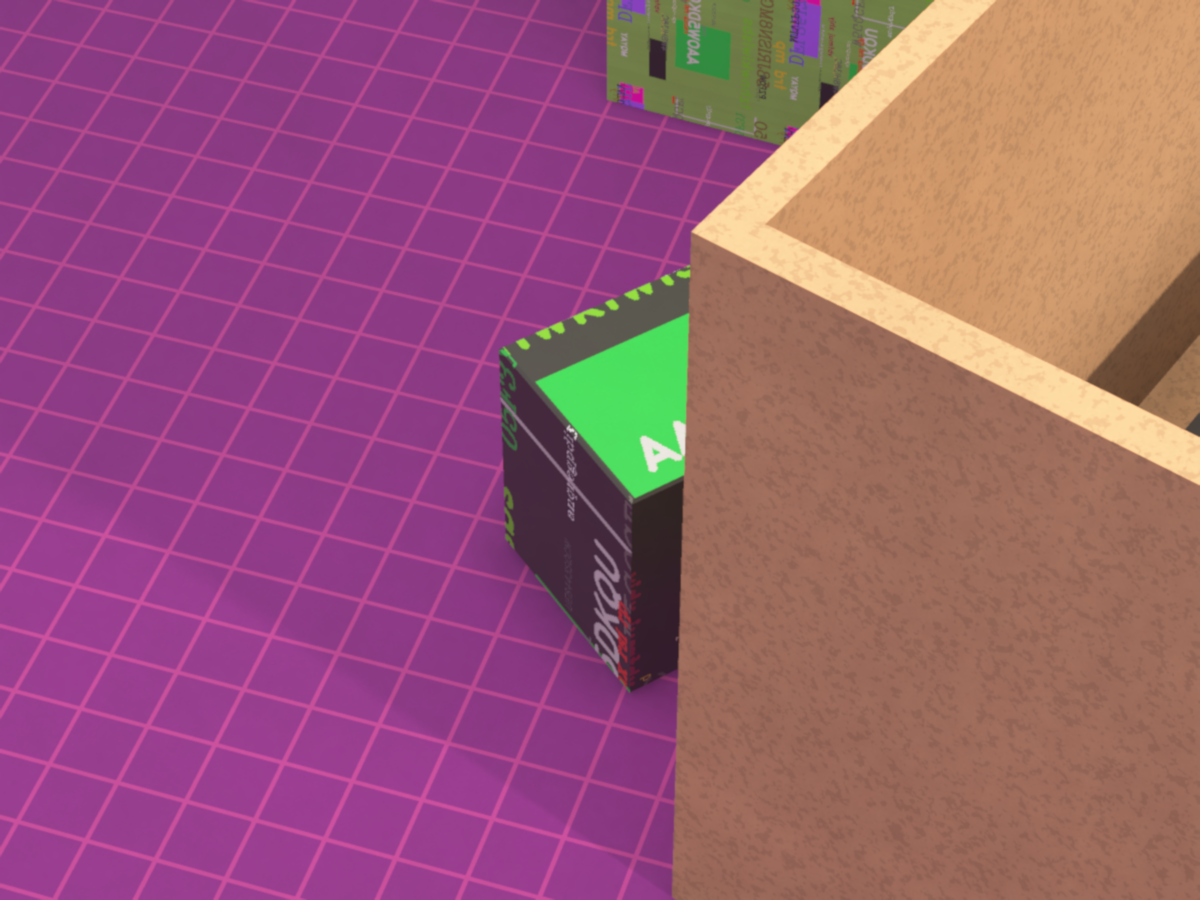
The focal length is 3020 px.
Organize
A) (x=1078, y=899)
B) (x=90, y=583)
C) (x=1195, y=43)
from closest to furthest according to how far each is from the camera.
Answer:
1. (x=1078, y=899)
2. (x=1195, y=43)
3. (x=90, y=583)

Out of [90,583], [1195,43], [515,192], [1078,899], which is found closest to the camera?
[1078,899]

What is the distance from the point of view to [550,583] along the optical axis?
79.3 cm

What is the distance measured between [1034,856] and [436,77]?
399 mm

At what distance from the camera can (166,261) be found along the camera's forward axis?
2.901 ft

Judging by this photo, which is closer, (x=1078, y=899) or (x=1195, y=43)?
(x=1078, y=899)

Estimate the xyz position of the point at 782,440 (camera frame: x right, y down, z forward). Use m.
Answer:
(0.036, -0.002, 0.593)

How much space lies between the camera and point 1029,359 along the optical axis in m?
0.547

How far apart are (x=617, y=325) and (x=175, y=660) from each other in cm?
14.5

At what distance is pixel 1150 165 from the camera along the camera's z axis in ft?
2.465

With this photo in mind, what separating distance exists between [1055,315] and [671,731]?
14.3 centimetres

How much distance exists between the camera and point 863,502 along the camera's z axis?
0.589 m

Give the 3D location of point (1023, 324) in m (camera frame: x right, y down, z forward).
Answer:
(0.102, -0.030, 0.725)

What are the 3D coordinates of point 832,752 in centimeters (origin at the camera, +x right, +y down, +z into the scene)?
(5.0, 6.5, 65.0)

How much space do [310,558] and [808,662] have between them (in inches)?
8.29

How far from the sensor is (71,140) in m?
0.921

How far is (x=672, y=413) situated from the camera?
0.740 meters

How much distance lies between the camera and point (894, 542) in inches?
23.25

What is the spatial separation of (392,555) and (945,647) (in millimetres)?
240

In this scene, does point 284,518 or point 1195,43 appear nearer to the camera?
point 1195,43

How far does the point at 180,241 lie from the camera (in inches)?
35.04

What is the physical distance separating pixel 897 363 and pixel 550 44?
0.416m
